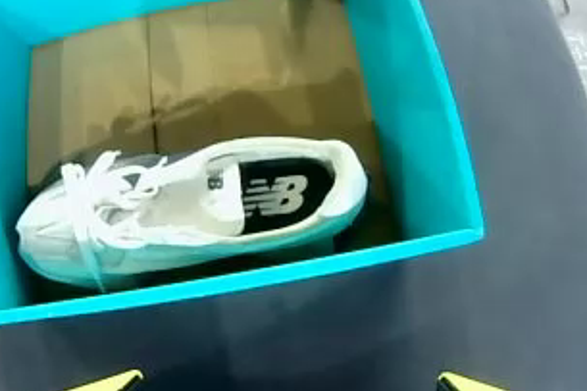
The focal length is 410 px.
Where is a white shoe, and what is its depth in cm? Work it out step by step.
Location: (197, 208)
Edge pixels: (181, 155), (203, 264)
Apparent span = sqrt((203 - 181)^2 + (264 - 155)^2) = 111 px
Real span ≈ 7.5 cm
Depth = focal length * real span / apparent span = 410 * 7.5 / 111 = 27.7 cm
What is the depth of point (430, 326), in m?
0.363
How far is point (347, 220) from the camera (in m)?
0.267
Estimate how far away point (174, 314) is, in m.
0.349
